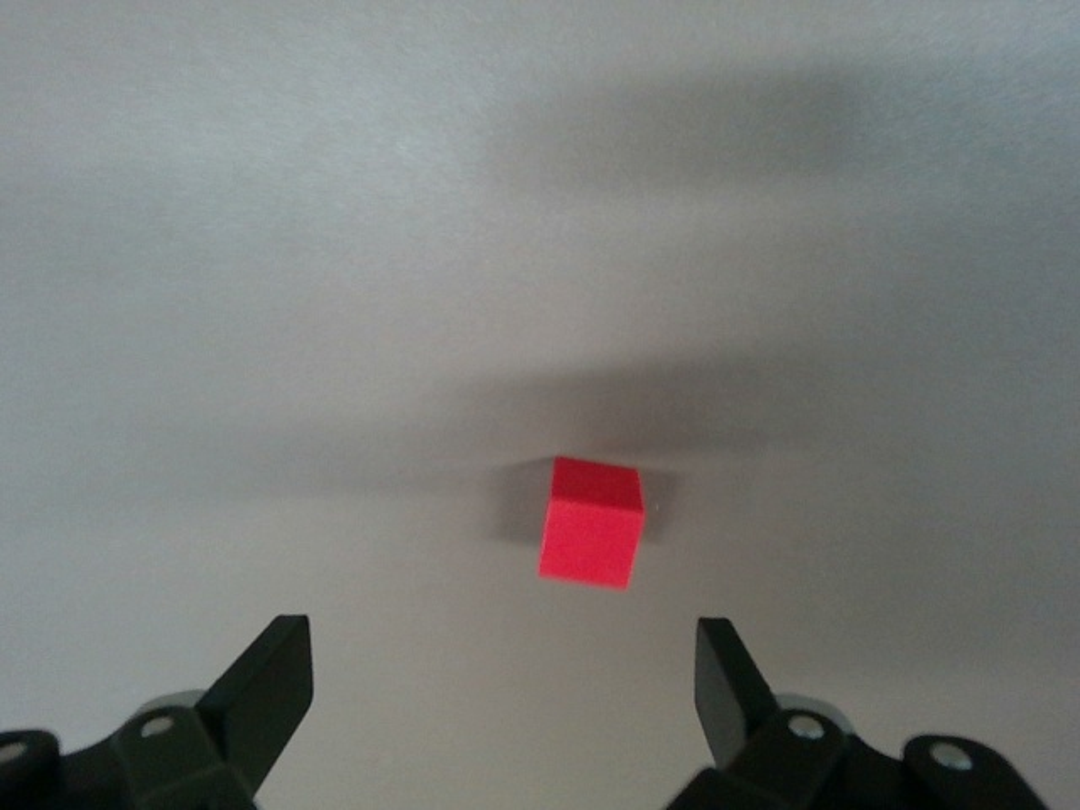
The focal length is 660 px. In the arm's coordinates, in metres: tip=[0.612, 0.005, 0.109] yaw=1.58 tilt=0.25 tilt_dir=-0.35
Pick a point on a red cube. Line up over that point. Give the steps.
Red cube: at (594, 523)
Spot straight below the gripper: (543, 478)
Gap right in the picture ≈ 0.021 m
Gap up in the picture ≈ 0.000 m
Picture right, in the arm's axes = (cos(yaw), sin(yaw)) = (cos(1.58), sin(1.58)) = (-0.009, 1.000)
Picture up, in the arm's axes = (-sin(yaw), cos(yaw)) = (-1.000, -0.009)
Move = gap right × picture right + gap up × picture up = 0.021 × (-0.009, 1.000) + 0.000 × (-1.000, -0.009) = (0.000, 0.021) m
Goal = tip + move = (0.612, 0.005) + (0.000, 0.021) = (0.612, 0.026) m
Distance to move = √(0.000² + 0.021²) = 0.021 m
Already lined up (within 0.02 m)? 0.021 ≥ 0.02, so no
